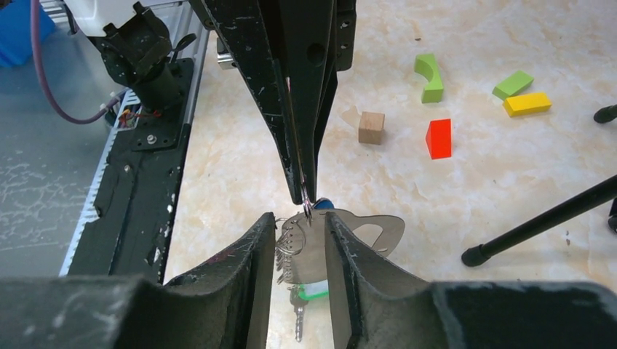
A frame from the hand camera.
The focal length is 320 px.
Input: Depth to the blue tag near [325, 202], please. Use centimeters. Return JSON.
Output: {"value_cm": 18.1}
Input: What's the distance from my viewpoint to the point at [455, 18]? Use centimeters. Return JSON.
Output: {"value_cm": 54.2}
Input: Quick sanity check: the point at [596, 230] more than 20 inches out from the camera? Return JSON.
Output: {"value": false}
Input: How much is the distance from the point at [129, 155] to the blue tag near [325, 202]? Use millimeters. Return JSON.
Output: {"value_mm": 393}
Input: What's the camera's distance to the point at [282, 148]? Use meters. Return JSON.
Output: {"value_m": 0.154}
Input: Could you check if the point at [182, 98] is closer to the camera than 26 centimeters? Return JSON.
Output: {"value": false}
